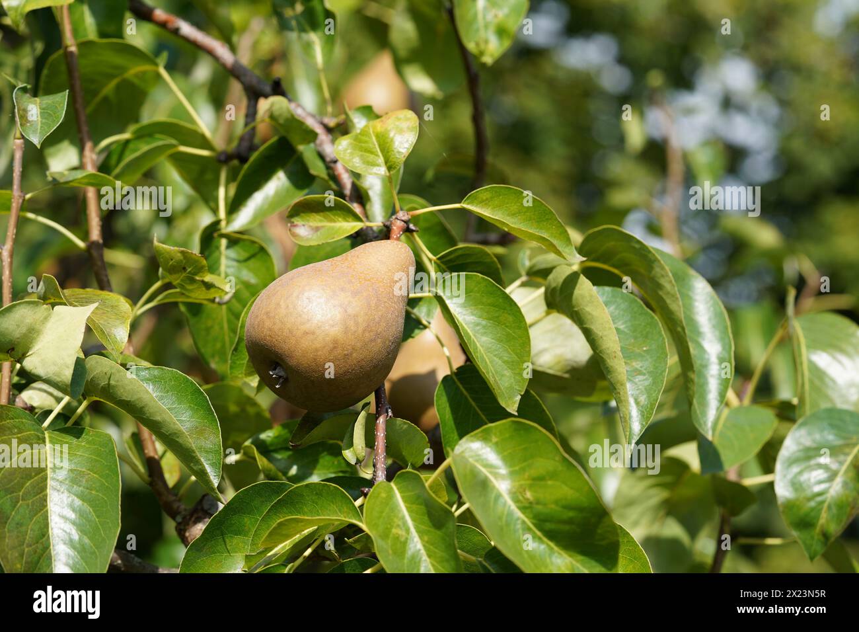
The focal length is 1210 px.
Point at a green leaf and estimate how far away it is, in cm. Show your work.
Position in the image: (675, 314)
Endpoints: (613, 226), (727, 393)
Span in pixels = sqrt((727 - 613)^2 + (393 - 226)^2) = 202 px
True span ≈ 9.3 cm
Distance from the camera = focal length * true span / span in pixels = 1210 * 9.3 / 202 = 55.7 cm
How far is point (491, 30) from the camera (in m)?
0.67
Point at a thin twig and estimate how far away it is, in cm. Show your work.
Position in the image: (85, 157)
Endpoints: (65, 4), (103, 288)
Span in pixels = sqrt((103 - 65)^2 + (288 - 4)^2) = 287 px
True span ≈ 14.5 cm
Distance from the camera = focal length * true span / span in pixels = 1210 * 14.5 / 287 = 61.1 cm
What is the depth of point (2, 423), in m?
0.48
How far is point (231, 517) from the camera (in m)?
0.50
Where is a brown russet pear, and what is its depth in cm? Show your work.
Position in the image: (332, 326)
Endpoints: (269, 387), (410, 249)
Span in pixels = sqrt((410 - 269)^2 + (387 - 249)^2) = 197 px
True span ≈ 8.0 cm
Distance from the camera = focal length * true span / span in pixels = 1210 * 8.0 / 197 = 49.1 cm
